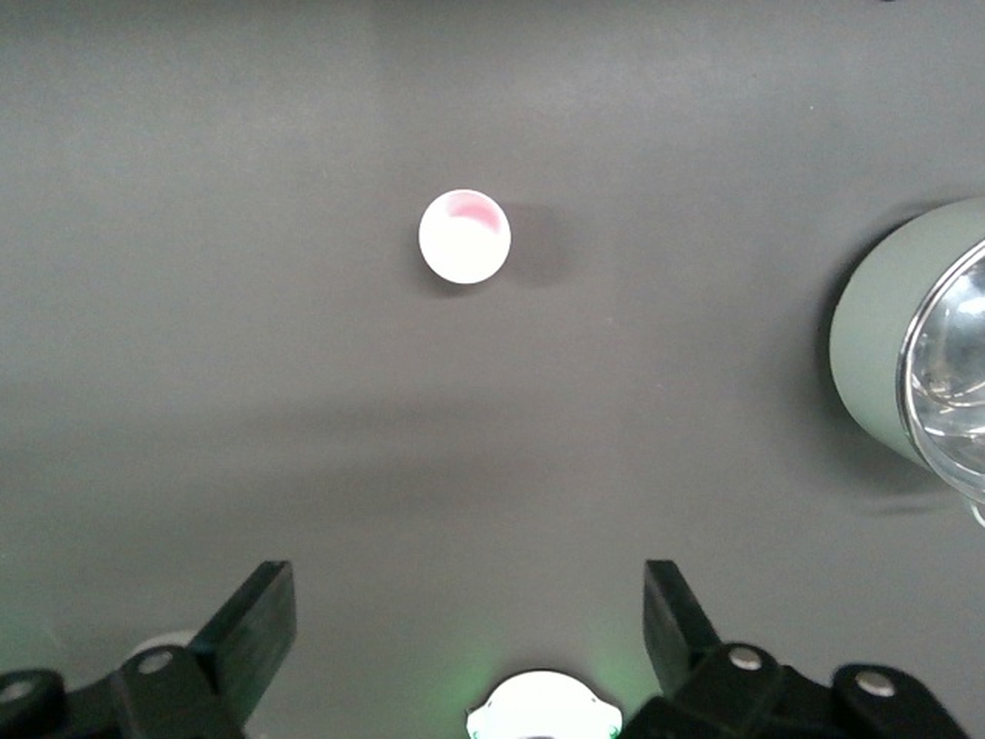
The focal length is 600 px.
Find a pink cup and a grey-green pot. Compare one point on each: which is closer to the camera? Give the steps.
Pink cup: pixel (465, 237), depth ≈ 54.1 cm
Grey-green pot: pixel (885, 361), depth ≈ 48.3 cm
Comparison: 48.3 < 54.1
Closer: grey-green pot
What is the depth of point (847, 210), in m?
0.553
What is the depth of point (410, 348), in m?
0.611
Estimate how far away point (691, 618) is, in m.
0.119
